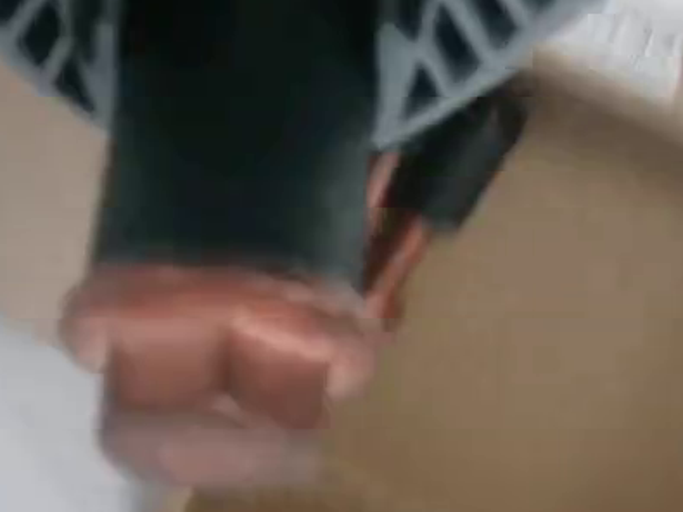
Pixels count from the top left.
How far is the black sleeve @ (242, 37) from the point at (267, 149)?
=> It comes to 11 millimetres.
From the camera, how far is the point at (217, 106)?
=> The depth is 77 millimetres.
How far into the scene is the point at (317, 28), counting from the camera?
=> That's 80 millimetres.
